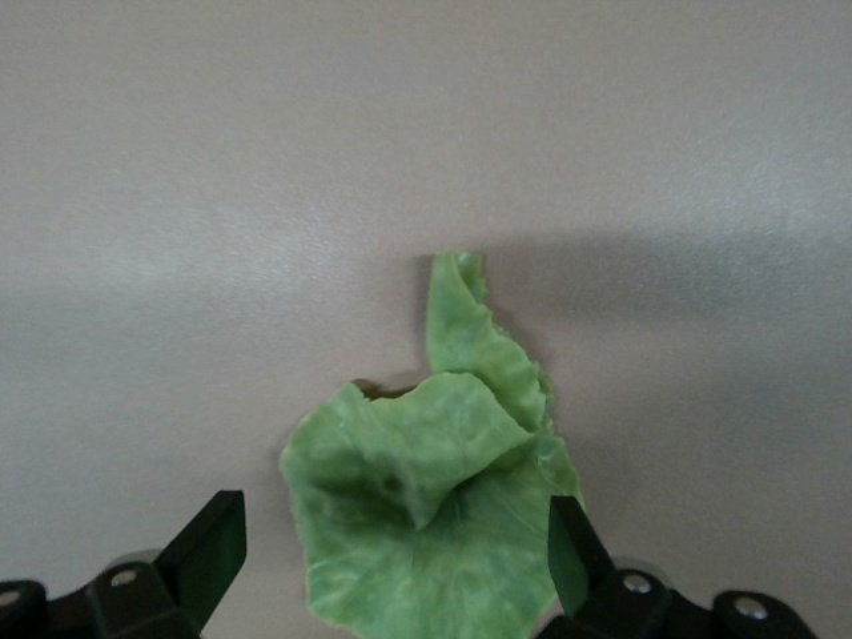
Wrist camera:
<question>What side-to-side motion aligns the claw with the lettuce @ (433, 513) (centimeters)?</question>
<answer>Right by 1.1 centimeters</answer>
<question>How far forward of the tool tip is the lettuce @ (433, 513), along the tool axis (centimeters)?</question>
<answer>1.6 centimeters</answer>
